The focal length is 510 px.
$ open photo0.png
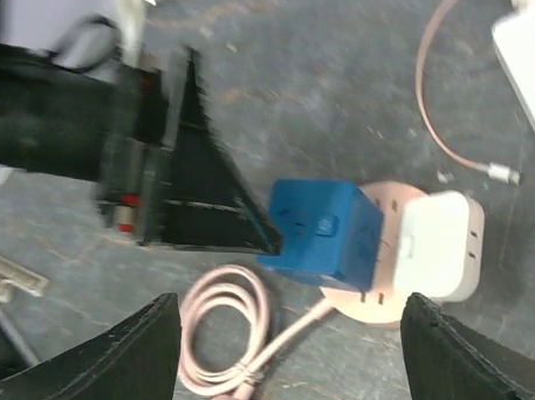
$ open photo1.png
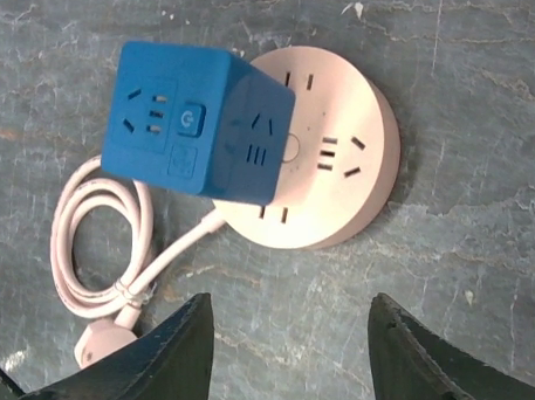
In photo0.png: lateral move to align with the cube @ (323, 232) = right: 1.8 cm
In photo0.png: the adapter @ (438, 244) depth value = 30.1 cm
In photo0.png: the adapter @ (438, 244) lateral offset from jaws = right: 8.6 cm
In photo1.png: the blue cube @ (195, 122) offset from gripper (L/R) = left: 3.8 cm
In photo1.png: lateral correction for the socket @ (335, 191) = right: 2.0 cm
